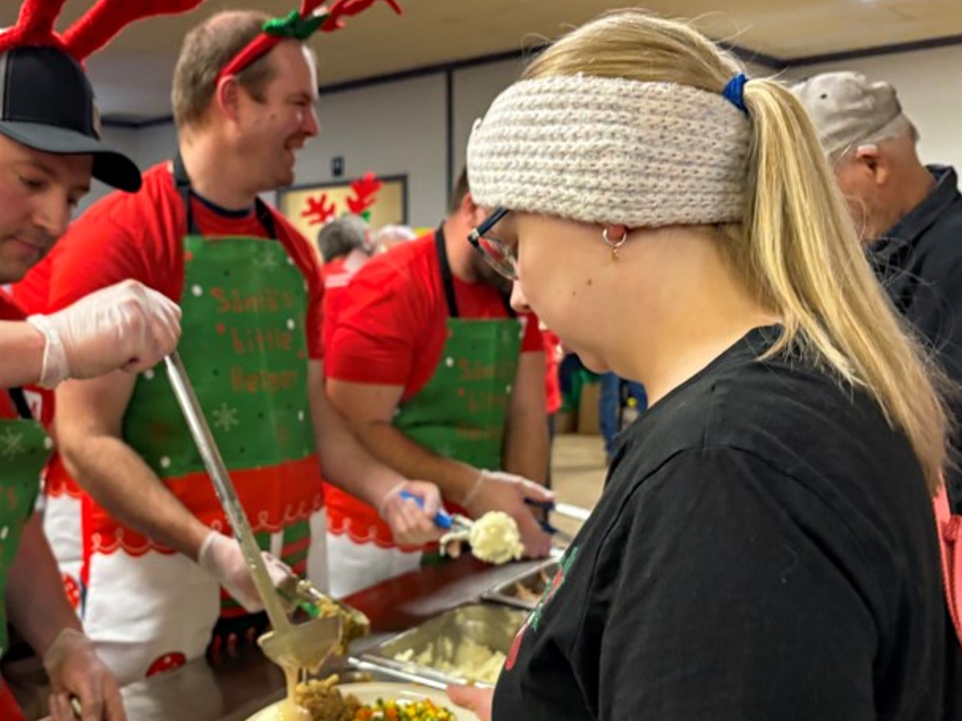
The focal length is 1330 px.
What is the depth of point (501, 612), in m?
1.825
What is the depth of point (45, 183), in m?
1.320
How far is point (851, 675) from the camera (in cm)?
76.1
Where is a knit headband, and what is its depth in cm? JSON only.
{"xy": [612, 151], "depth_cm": 85.9}
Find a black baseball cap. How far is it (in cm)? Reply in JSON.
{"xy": [40, 108], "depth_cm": 129.1}
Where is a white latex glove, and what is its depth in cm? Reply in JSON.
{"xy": [108, 333], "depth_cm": 126.1}
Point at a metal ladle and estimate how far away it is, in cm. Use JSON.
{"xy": [282, 629], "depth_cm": 134.9}
